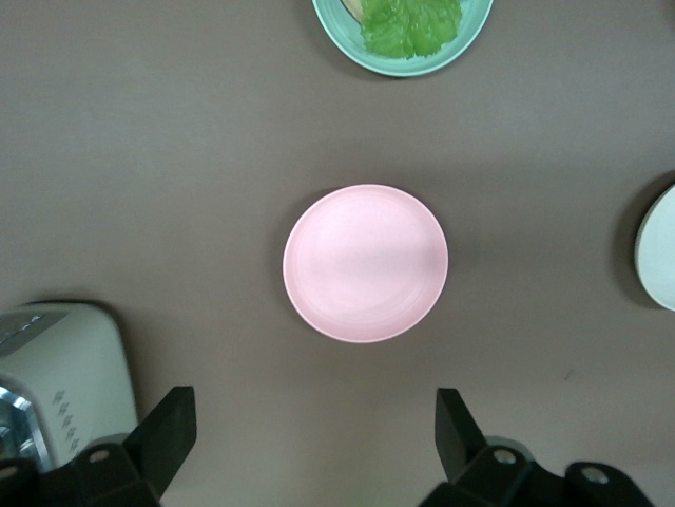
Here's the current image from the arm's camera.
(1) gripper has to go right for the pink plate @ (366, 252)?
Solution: yep
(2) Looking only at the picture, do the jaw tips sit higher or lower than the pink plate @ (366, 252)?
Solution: The jaw tips are lower in the picture.
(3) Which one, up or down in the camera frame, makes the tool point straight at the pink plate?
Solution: It has to go up to point at the pink plate.
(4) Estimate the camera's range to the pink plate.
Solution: 503 millimetres.
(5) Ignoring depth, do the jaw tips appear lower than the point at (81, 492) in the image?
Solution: Nope.
